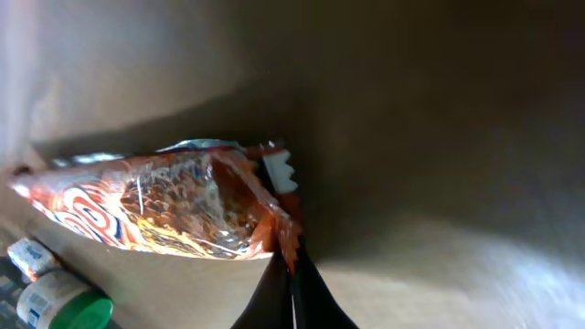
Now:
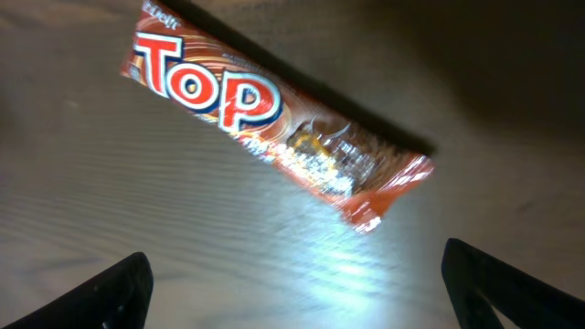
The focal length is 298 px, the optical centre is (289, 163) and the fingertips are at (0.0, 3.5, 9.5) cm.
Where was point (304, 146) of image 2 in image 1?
[154, 233]
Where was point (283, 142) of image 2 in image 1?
[142, 238]
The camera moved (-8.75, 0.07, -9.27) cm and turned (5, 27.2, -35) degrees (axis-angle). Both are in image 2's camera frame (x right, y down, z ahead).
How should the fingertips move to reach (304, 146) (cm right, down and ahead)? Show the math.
Same point in image 1: (154, 233)
Lens distortion: small
With the camera's turn undone = (154, 233) rotated by (-5, -27.2, 35) degrees = (-121, 106)
Shift in x = -121 − 304 = -425 px
Pixels from centre = -121 − 289 = -410 px
Depth = (focal length × move right − pixels from centre × move ahead) ÷ shift = (298 × (-8.75) − (-410) × (-9.27)) ÷ (-425) = (-2607.5 − 3800.7) ÷ (-425) = -6408.2 ÷ (-425) = 15.1 cm
Right of the camera = (x − centre x) × depth ÷ focal length = (304 − 289) × 15.1 ÷ 298 = 0.8 cm
Down from the camera = (y − centre y) × depth ÷ focal length = (146 − 163) × 15.1 ÷ 298 = -0.9 cm
Offset = (right, down, depth) − fingertips = (0.8, -0.9, 15.1) − (0.0, 3.5, 9.5) = (0.8, -4.4, 5.6) cm
Between the fingers? no
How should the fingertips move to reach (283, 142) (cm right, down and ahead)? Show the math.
Same point in image 1: (142, 238)
Lens distortion: small
With the camera's turn undone = (142, 238) rotated by (-5, -27.2, 35) degrees = (-152, 100)
Shift in x = -152 − 283 = -435 px
Pixels from centre = -152 − 289 = -441 px
Depth = (focal length × move right − pixels from centre × move ahead) ÷ shift = (298 × (-8.75) − (-441) × (-9.27)) ÷ (-435) = (-2607.5 − 4088.07) ÷ (-435) = -6695.57 ÷ (-435) = 15.4 cm
Right of the camera = (x − centre x) × depth ÷ focal length = (283 − 289) × 15.4 ÷ 298 = -0.3 cm
Down from the camera = (y − centre y) × depth ÷ focal length = (142 − 163) × 15.4 ÷ 298 = -1.1 cm
Offset = (right, down, depth) − fingertips = (-0.3, -1.1, 15.4) − (0.0, 3.5, 9.5) = (-0.3, -4.6, 5.9) cm
Between the fingers? no
